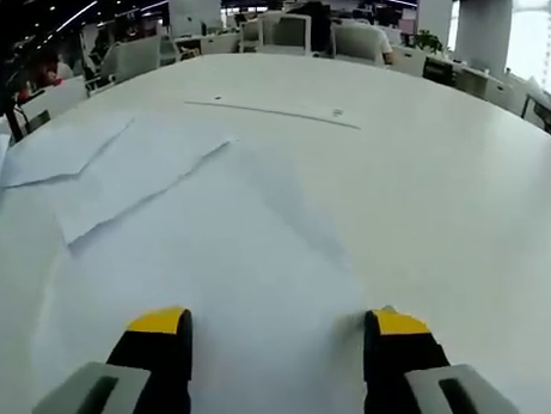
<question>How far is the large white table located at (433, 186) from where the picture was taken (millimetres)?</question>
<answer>About 202 mm.</answer>
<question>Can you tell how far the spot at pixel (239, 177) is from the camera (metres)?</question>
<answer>About 0.211 m.</answer>
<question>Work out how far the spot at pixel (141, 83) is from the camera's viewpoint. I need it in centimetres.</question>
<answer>About 57.6 cm.</answer>
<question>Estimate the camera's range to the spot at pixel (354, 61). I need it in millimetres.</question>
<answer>About 1891 mm.</answer>
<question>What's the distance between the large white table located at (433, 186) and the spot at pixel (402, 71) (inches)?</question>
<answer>About 108.9 in.</answer>
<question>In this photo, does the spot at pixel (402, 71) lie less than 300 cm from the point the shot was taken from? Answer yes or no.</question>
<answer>Yes.</answer>
